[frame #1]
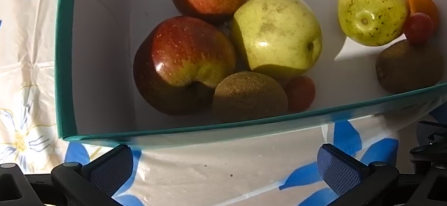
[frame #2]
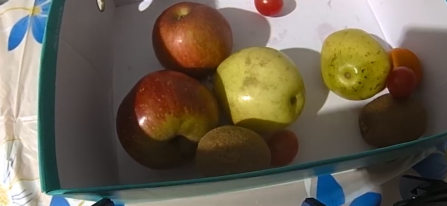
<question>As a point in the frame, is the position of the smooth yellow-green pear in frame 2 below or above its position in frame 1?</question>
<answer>below</answer>
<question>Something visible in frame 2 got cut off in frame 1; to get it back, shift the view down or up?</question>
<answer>up</answer>
